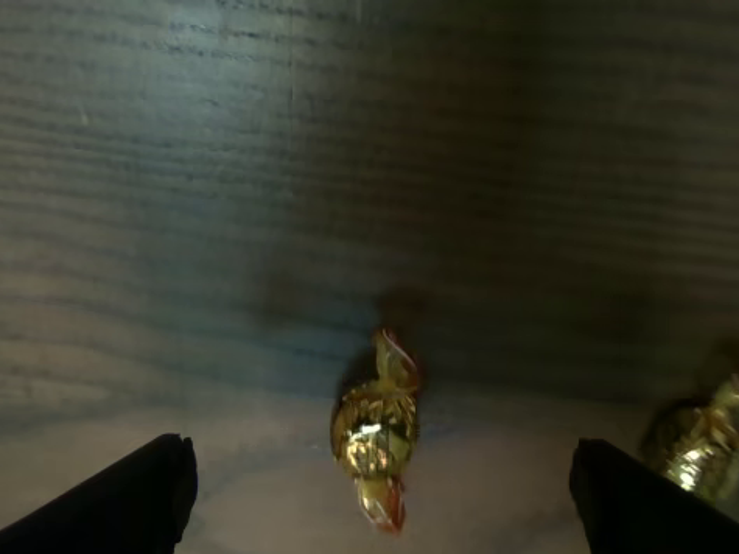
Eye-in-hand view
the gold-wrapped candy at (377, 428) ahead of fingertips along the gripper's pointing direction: 12 mm
